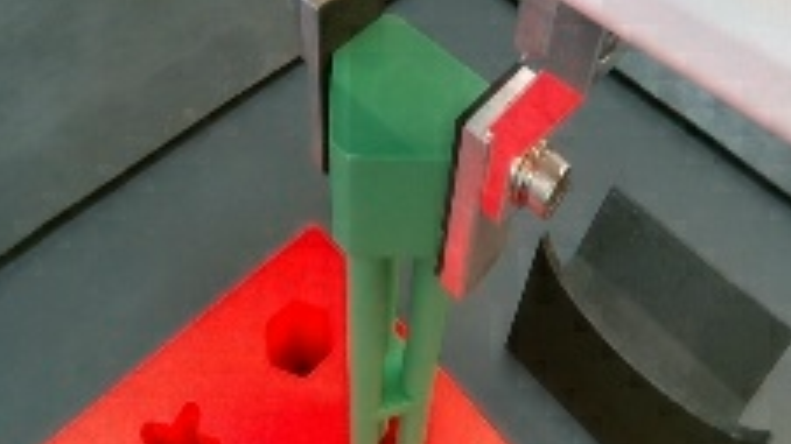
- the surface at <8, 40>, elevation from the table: 0.07 m
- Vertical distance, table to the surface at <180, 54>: 0.03 m
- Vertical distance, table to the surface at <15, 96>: 0.05 m
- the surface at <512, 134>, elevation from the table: 0.21 m
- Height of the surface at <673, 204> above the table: 0.00 m
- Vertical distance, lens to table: 0.28 m
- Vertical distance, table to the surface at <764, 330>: 0.03 m
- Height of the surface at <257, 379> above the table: 0.05 m
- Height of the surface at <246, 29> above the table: 0.03 m
